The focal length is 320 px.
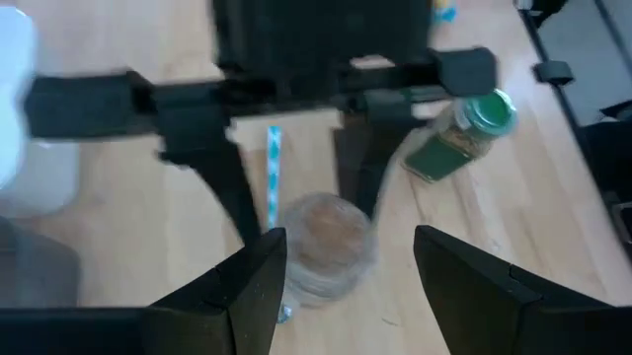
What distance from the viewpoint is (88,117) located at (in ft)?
0.318

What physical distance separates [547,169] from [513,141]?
50mm

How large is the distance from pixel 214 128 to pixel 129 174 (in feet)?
0.684

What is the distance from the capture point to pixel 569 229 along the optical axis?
13.64 inches

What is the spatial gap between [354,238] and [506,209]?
292 millimetres

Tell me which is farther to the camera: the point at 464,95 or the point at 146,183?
the point at 146,183

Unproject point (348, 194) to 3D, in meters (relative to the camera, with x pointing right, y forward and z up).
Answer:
(0.015, 0.158, -0.007)

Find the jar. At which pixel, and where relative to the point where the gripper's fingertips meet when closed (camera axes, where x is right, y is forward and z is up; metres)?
(321,248), offset (-0.009, 0.002, -0.004)

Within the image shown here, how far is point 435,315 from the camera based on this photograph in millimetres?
92

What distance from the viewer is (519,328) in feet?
0.191

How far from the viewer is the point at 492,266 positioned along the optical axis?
73 millimetres

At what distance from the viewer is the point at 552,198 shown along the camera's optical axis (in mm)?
355

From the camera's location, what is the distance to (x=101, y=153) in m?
0.279

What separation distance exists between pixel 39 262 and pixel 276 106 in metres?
0.188

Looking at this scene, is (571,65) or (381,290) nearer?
(381,290)

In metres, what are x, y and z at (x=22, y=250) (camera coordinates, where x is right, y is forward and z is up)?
(-0.170, 0.182, -0.040)

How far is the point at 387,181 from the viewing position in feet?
1.058

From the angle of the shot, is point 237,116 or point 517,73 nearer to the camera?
point 237,116
